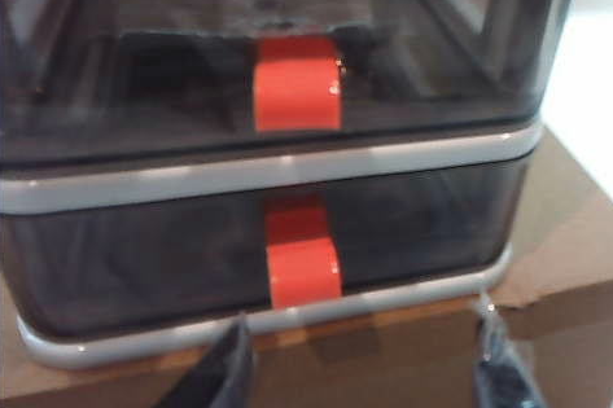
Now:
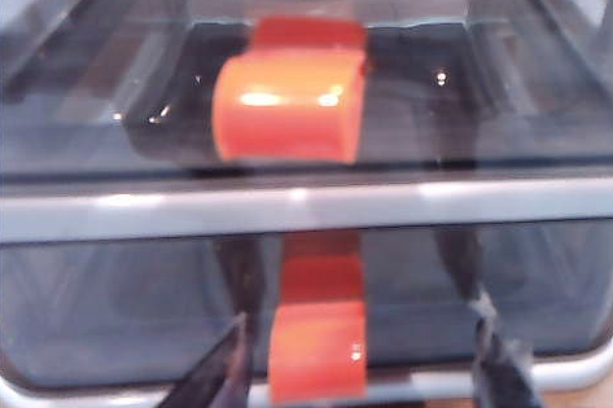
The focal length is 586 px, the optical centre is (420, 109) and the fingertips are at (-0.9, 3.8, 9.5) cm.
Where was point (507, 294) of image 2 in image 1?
[426, 230]
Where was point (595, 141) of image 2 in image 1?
[483, 111]
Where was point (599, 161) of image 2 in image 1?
[486, 124]
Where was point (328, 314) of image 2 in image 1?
[307, 247]
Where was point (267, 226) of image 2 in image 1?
[267, 184]
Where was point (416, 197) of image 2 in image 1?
[369, 156]
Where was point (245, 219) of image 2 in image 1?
[251, 179]
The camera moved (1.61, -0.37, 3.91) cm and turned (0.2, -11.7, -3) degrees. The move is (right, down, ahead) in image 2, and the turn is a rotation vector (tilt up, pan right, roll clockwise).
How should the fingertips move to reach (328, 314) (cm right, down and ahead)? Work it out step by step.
Same point in image 1: (307, 247)
Lens distortion: small
Corrected for the turn = (307, 247) rotated by (-0.2, 11.7, 3) degrees = (421, 244)
Parallax in x = 421 - 328 = 93 px
Pixels from centre = 421 - 420 = 1 px
Depth = (focal length × move right - pixels from centre × move ahead) / parallax = (586 × 1.61 - 1 × 3.91) / 93 = (943.46 - 3.91) / 93 = 939.55 / 93 = 10.1 cm
Right of the camera = (x - centre x) × depth / focal length = (328 - 420) × 10.1 / 586 = -1.6 cm
Down from the camera = (y - centre y) × depth / focal length = (314 - 109) × 10.1 / 586 = 3.5 cm
From the fingertips = (right, down, depth) - fingertips = (-1.6, 3.5, 10.1) - (-0.9, 3.8, 9.5) = (-0.7, -0.3, 0.6) cm
Between the fingers? maybe
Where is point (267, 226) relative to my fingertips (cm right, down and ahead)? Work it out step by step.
Same point in image 1: (267, 184)
Lens distortion: small
Corrected for the turn = (267, 184) rotated by (-0.2, 11.7, 3) degrees = (386, 179)
Parallax in x = 386 - 267 = 119 px
Pixels from centre = 386 - 420 = -34 px
Depth = (focal length × move right - pixels from centre × move ahead) / parallax = (586 × 1.61 - (-34) × 3.91) / 119 = (943.46 - (-132.94)) / 119 = 1076.4 / 119 = 9.0 cm
Right of the camera = (x - centre x) × depth / focal length = (267 - 420) × 9.0 / 586 = -2.3 cm
Down from the camera = (y - centre y) × depth / focal length = (226 - 109) × 9.0 / 586 = 1.8 cm
From the fingertips = (right, down, depth) - fingertips = (-2.3, 1.8, 9.0) - (-0.9, 3.8, 9.5) = (-1.4, -2.0, -0.5) cm
Between the fingers? no
